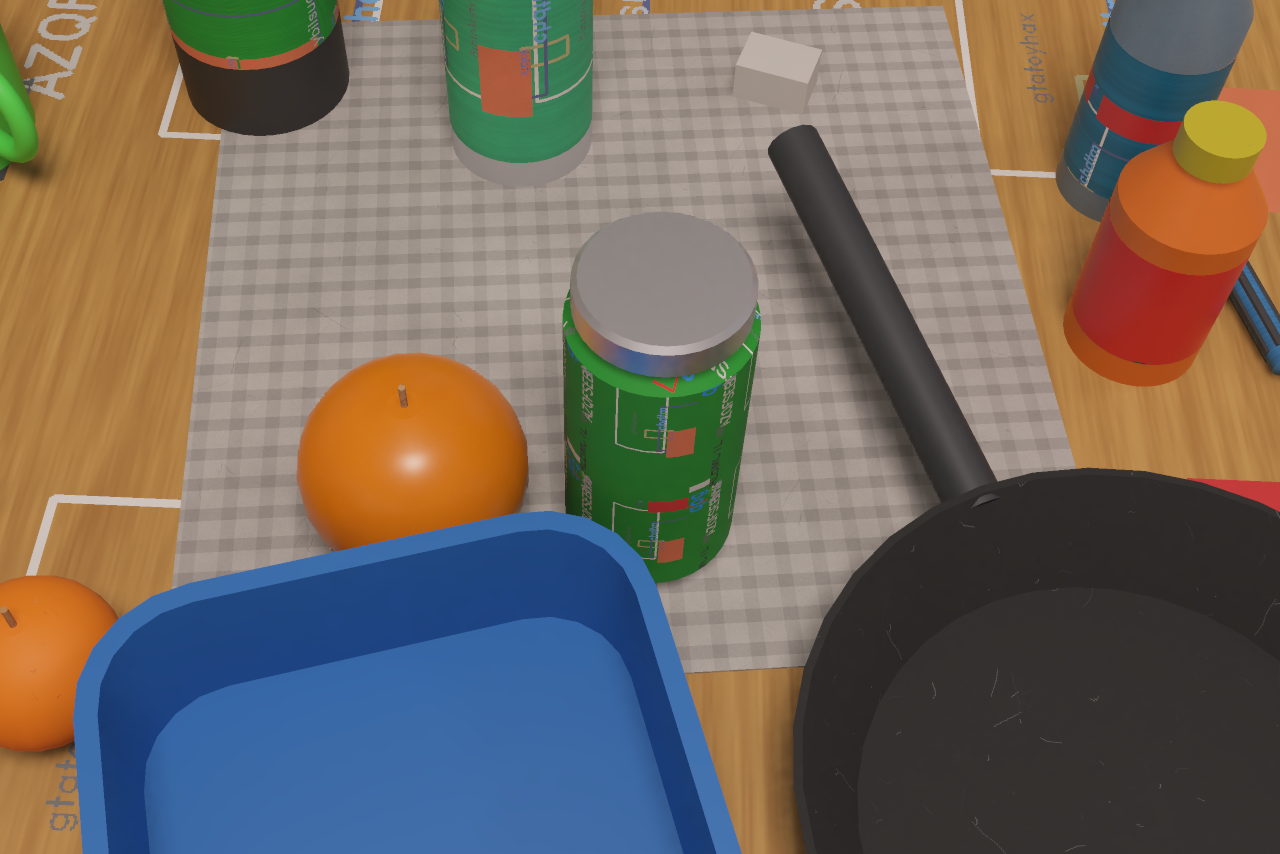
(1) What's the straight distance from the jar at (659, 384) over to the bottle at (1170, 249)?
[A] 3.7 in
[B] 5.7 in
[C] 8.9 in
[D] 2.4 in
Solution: C
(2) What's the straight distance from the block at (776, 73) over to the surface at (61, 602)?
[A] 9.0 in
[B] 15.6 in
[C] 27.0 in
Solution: B
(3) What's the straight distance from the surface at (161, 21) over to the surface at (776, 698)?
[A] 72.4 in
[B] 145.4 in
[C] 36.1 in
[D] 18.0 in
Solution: D
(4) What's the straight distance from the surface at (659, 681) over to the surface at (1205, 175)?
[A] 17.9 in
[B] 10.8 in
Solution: B
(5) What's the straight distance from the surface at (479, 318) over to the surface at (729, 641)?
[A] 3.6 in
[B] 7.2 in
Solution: B
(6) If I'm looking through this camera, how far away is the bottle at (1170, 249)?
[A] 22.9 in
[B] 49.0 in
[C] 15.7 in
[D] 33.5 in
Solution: A
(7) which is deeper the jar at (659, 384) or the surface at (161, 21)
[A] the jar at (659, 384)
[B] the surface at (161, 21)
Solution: B
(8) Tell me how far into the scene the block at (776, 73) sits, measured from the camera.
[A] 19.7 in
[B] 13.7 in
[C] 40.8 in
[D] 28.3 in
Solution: D
